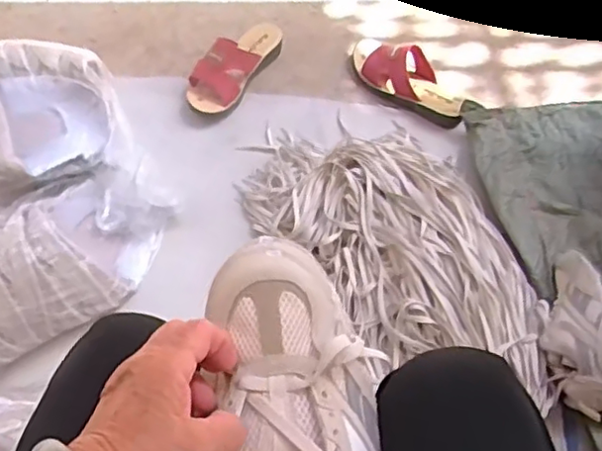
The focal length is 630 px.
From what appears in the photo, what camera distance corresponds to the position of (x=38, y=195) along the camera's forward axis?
0.800 metres

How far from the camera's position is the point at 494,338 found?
2.616ft

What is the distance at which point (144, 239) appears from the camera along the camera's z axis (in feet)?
3.015

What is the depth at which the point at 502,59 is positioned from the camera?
46.80 inches

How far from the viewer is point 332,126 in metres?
1.060

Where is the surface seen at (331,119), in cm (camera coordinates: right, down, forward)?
(5.1, -18.1, 106.9)

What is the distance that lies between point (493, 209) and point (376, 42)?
15.30 inches

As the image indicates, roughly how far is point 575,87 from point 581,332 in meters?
0.585

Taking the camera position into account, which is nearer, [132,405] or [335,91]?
[132,405]

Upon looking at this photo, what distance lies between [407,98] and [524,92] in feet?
0.819

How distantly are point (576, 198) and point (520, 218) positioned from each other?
6.03 inches

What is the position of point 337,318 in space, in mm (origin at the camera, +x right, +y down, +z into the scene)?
(24, 63, 425)

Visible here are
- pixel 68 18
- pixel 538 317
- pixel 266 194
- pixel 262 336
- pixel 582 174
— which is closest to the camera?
pixel 262 336

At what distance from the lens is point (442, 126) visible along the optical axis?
110.0cm

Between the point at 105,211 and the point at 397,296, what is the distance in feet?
1.362

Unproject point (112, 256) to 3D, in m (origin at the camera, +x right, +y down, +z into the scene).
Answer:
(-0.265, 0.044, 0.880)

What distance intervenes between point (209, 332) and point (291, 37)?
36.06 inches

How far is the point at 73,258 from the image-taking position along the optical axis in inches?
31.24

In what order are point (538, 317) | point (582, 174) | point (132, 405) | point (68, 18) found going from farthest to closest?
point (68, 18)
point (582, 174)
point (538, 317)
point (132, 405)

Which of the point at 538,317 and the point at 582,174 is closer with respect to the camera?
the point at 538,317

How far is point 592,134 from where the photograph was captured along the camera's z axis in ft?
3.587

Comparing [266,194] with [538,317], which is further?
[266,194]

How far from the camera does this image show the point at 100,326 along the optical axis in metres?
0.443
